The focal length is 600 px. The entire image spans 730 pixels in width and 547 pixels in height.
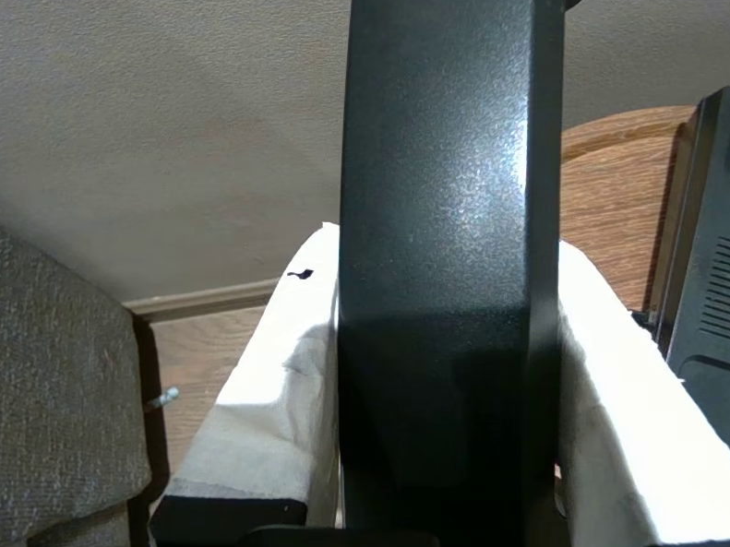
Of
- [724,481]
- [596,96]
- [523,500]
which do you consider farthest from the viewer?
[596,96]

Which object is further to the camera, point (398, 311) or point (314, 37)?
point (314, 37)

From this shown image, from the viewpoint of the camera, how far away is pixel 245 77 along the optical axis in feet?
1.390

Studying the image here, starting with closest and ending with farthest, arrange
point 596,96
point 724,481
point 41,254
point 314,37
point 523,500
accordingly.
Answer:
point 724,481, point 523,500, point 314,37, point 596,96, point 41,254

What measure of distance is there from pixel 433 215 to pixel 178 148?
17.29 inches

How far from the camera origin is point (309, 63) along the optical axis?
16.55 inches

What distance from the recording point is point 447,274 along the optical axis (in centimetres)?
10.1

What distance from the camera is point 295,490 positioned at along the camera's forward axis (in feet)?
0.246

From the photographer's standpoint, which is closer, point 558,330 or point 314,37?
point 558,330

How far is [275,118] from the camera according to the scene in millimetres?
479

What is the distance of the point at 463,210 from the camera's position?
0.331ft

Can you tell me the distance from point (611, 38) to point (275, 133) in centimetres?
27.0

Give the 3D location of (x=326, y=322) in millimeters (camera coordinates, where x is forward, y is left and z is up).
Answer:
(104, 7, -9)

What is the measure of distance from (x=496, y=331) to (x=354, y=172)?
3.8 centimetres

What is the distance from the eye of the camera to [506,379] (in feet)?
0.318

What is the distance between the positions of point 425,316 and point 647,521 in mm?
46

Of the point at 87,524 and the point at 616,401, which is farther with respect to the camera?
the point at 87,524

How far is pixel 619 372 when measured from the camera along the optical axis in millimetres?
88

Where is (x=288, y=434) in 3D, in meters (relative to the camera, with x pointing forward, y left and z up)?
(0.083, 0.010, -0.022)

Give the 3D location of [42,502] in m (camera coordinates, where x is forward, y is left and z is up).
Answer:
(0.507, 0.271, -0.193)

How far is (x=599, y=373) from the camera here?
8.8 cm

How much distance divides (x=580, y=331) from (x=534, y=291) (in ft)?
0.033

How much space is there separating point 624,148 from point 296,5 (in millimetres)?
219
